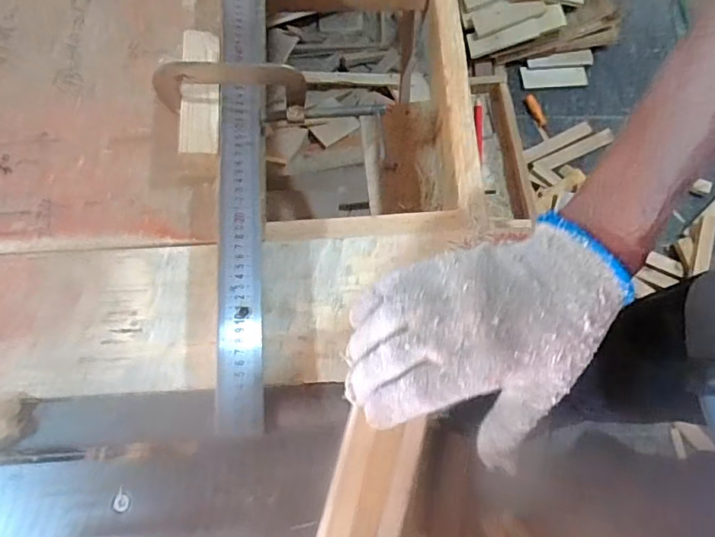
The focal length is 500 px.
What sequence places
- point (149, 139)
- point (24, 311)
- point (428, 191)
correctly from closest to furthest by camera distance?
point (24, 311)
point (149, 139)
point (428, 191)

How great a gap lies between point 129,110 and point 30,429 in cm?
35.6

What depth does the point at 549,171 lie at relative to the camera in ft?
4.48

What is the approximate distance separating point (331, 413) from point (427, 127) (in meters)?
0.44

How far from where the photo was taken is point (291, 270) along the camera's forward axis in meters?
0.51

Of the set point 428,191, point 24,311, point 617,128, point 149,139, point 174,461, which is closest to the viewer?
point 174,461

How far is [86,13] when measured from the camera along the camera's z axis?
0.63 metres

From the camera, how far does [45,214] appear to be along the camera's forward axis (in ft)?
1.76

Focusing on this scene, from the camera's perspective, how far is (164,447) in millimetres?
463

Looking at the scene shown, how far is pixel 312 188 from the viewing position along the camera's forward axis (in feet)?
4.26

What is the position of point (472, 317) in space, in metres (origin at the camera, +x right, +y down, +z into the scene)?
(0.065, 0.028, 0.284)

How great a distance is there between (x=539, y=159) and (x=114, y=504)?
1.28m

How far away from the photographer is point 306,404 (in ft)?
1.56

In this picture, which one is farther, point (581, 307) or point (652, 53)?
point (652, 53)

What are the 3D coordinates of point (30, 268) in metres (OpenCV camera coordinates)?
(-0.337, 0.000, 0.518)

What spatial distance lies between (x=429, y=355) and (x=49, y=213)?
0.46m

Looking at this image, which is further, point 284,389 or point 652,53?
point 652,53

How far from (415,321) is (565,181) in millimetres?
1190

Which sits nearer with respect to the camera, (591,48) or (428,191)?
(428,191)

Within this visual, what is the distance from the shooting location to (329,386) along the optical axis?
1.569 ft

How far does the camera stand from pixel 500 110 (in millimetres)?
740

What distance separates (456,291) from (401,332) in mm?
41

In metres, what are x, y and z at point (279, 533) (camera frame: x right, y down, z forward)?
(-0.068, 0.230, 0.436)
